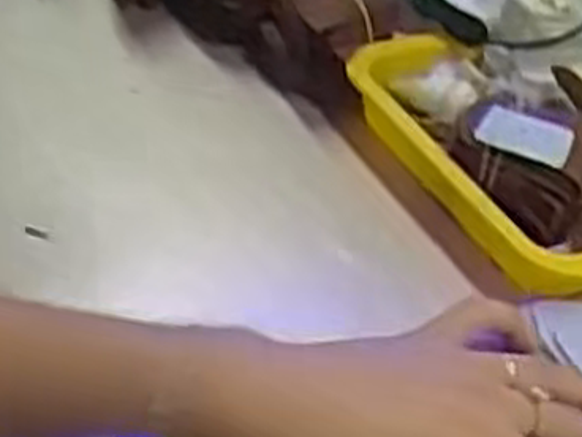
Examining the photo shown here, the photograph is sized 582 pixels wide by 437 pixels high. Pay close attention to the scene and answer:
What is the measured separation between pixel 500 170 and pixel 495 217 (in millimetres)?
29

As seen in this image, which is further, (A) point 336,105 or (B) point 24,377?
(A) point 336,105

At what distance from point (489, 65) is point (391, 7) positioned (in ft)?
0.327

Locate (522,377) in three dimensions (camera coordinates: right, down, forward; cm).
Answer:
(8.4, 5.8, 44.7)

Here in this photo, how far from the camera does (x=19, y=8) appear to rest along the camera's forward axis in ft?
3.044

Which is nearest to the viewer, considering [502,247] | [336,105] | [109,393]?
[109,393]

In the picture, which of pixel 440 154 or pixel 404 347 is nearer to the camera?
pixel 404 347

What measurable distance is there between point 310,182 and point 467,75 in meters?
0.141

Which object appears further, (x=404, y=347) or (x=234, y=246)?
(x=234, y=246)

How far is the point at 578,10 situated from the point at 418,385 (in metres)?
0.481

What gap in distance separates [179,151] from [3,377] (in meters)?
0.406

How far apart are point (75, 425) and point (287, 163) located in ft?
1.374

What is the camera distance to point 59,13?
36.41 inches

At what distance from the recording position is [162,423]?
0.408 metres

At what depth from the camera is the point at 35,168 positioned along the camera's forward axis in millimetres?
797

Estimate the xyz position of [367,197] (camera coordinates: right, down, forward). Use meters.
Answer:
(0.049, -0.014, 0.793)

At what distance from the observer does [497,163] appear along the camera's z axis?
0.747 meters

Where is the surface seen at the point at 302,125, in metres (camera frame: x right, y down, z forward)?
(0.008, -0.063, 0.843)

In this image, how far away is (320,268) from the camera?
74.9cm

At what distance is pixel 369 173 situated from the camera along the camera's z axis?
2.675ft

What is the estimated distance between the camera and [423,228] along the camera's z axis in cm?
76.3

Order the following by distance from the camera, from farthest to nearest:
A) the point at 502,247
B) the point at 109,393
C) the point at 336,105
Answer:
the point at 336,105 → the point at 502,247 → the point at 109,393

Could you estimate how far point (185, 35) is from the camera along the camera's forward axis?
3.006 feet
